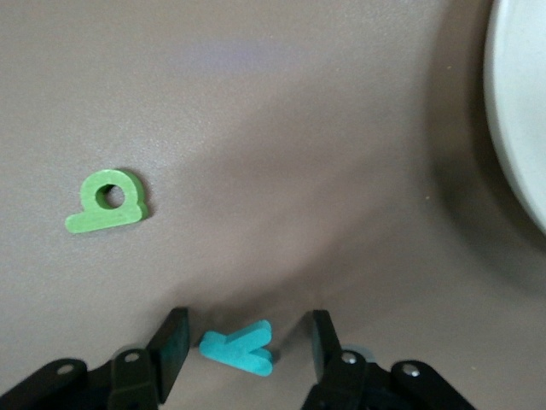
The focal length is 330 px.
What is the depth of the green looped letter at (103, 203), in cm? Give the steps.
Actual span ≈ 2.3 cm
Edges: (97, 172), (108, 227)
Span in pixels = √((108 − 97)² + (227 − 172)²) = 56 px
Distance = focal length × actual span ÷ span in pixels = 330 × 2.3 ÷ 56 = 13.6 cm
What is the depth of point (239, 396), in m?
0.160
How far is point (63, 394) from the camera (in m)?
0.096
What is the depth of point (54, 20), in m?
0.136
